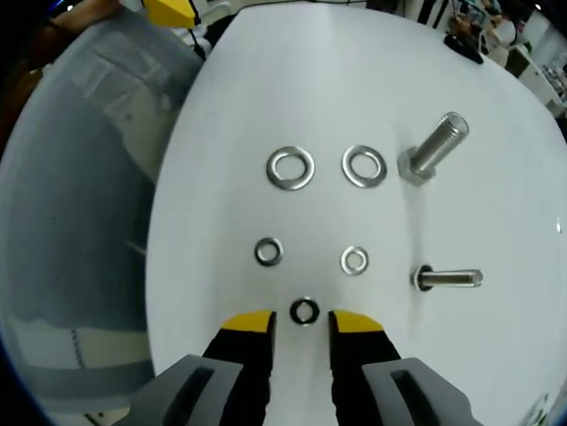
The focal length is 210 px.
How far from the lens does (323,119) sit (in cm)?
16.0

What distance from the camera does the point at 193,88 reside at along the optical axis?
19.0 cm

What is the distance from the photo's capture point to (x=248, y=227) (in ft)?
0.460

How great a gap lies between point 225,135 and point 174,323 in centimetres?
15.6

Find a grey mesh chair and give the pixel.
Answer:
(72,207)

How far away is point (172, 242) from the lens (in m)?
0.142

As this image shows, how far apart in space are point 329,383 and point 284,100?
0.752ft

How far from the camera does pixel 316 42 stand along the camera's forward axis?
0.199 metres

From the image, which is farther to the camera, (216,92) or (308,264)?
(216,92)

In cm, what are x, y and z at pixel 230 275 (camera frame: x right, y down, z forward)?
(-3.6, 4.1, 13.2)

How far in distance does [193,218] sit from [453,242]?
0.663 ft

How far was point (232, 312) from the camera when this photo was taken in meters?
0.125

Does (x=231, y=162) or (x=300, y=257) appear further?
(x=231, y=162)

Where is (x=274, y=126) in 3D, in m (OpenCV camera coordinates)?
(-0.008, -0.072, 0.162)

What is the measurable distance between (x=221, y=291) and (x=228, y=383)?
84 mm

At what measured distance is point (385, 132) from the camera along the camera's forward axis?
0.499 feet

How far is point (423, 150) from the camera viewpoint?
113 mm

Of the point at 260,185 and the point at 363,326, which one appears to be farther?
the point at 260,185
